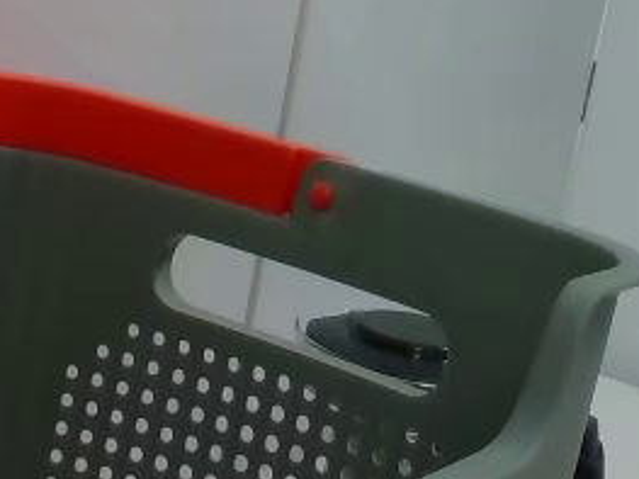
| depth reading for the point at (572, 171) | 1023 millimeters |
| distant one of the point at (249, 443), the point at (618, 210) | the point at (618, 210) |
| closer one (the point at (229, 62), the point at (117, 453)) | the point at (117, 453) |
